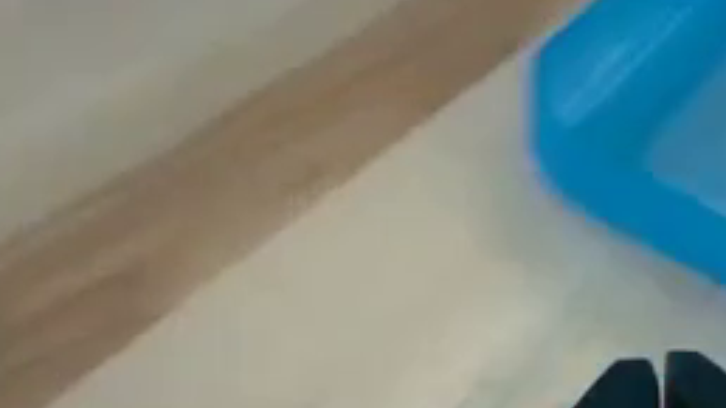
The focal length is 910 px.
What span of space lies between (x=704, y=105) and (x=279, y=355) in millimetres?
116

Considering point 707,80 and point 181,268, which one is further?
point 707,80

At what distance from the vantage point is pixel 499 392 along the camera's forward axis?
0.151 meters

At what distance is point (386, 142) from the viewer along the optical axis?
0.188 m

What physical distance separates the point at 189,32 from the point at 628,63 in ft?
0.309

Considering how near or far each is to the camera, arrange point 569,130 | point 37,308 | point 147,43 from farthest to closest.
point 147,43 > point 569,130 > point 37,308

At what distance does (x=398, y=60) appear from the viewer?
0.673 ft

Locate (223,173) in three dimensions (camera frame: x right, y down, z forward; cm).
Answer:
(-2.4, -0.6, 17.9)

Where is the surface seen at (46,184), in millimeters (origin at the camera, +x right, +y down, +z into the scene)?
(-53, -3, 174)

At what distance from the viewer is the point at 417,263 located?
16.9cm

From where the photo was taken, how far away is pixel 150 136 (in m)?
0.184

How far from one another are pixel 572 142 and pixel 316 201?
5.1cm

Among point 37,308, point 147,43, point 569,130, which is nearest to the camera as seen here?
point 37,308

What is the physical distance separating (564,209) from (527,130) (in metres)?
0.022

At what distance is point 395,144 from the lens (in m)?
0.188

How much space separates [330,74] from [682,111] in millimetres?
79

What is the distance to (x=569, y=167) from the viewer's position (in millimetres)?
176

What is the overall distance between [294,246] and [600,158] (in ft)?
0.197

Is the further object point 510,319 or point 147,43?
point 147,43

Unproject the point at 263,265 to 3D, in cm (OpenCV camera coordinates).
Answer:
(-1.6, 1.1, 16.6)

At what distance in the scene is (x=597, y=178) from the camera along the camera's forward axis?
0.172 metres

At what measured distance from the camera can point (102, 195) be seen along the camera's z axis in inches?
6.82

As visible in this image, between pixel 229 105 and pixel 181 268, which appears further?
pixel 229 105
